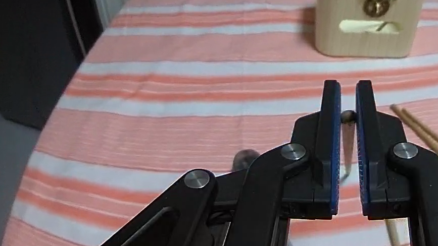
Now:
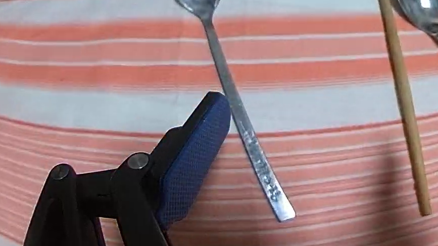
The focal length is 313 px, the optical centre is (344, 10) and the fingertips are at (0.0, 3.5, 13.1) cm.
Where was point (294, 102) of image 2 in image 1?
[325, 242]
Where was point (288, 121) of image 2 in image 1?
out of view
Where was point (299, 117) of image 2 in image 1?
out of view
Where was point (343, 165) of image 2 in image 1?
out of view
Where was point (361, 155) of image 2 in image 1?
out of view
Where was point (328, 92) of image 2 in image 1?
[345, 235]
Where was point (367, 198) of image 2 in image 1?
out of view
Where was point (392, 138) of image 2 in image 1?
out of view
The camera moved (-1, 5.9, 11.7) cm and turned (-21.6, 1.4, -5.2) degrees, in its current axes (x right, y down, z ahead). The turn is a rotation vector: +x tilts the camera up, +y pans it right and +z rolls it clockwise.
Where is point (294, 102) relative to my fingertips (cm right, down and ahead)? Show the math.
In image 1: (325, 242)
Lens distortion: too large to triangulate
Estimated depth ≈ 16.8 cm
Right of the camera ≈ -2.8 cm
Down from the camera ≈ 5.1 cm
From the fingertips = (right, down, depth) - fingertips = (-2.8, 5.1, 16.8) - (0.0, 3.5, 13.1) = (-2.8, 1.6, 3.7) cm
Would the fingertips close on that exact spot? no
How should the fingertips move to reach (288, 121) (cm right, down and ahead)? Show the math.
In image 1: out of view, so can't triangulate
Estimated depth ≈ 15.9 cm
Right of the camera ≈ -3.0 cm
Down from the camera ≈ 6.0 cm
From the fingertips = (right, down, depth) - fingertips = (-3.0, 6.0, 15.9) - (0.0, 3.5, 13.1) = (-3.0, 2.5, 2.8) cm
Would the fingertips close on that exact spot? no
